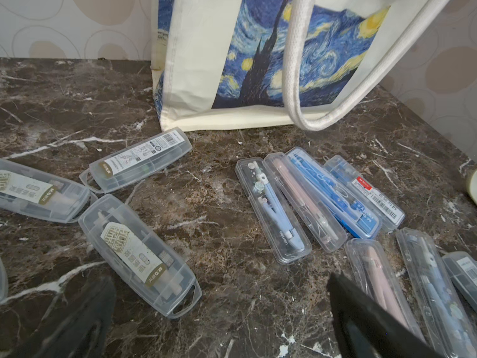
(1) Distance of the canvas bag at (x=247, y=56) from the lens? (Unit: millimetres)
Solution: 238 millimetres
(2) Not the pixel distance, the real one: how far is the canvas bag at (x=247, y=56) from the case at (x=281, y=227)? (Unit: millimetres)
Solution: 189 millimetres
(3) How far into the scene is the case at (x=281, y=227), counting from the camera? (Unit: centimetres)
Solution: 25.7 centimetres
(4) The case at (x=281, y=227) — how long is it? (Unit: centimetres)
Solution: 13.7 centimetres
